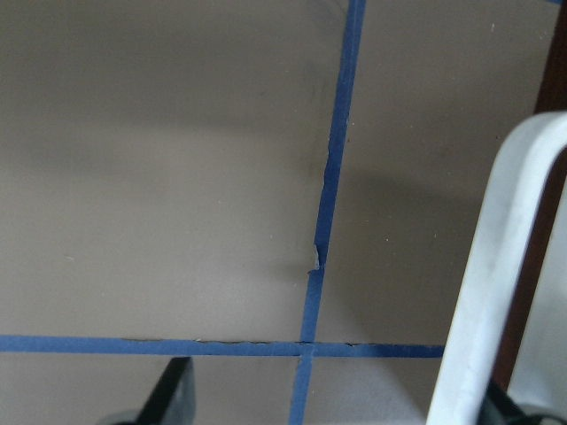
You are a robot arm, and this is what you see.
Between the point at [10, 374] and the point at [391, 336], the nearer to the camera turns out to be the point at [10, 374].
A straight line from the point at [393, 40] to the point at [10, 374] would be 11.5 inches long.
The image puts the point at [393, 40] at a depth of 9.4 inches.
